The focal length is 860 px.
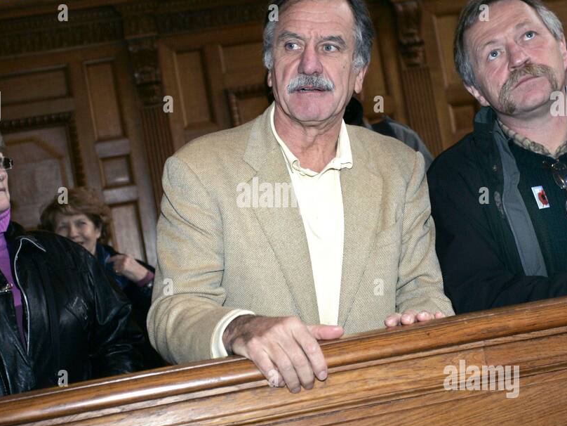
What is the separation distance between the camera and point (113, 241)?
17.4 ft

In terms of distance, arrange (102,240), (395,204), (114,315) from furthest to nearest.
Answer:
1. (102,240)
2. (114,315)
3. (395,204)

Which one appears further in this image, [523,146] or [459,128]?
[459,128]

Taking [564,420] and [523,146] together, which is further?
[523,146]

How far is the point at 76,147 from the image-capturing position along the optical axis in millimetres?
5378

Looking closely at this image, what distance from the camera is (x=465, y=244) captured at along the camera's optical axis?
222cm

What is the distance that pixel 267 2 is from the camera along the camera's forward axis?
5537 millimetres

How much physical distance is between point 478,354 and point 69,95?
4.41m

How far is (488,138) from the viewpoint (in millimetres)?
2403

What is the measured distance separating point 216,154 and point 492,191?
2.47ft

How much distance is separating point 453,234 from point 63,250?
4.02 ft

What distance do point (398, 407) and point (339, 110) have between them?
1000 mm

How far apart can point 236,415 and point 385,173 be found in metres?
1.04

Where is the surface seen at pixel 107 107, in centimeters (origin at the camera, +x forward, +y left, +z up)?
(544, 112, 67)

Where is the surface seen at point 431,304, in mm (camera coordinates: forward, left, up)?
(2059, -356, -220)

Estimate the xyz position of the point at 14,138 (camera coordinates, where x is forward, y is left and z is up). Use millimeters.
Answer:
(5386, 1695, 466)

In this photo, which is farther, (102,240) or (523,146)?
(102,240)

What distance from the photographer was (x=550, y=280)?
2.07 meters

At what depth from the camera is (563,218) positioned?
2.32m

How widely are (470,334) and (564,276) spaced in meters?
0.70

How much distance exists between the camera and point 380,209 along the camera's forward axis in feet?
7.19

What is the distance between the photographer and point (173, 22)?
5462mm

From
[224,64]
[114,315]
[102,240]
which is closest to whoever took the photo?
[114,315]
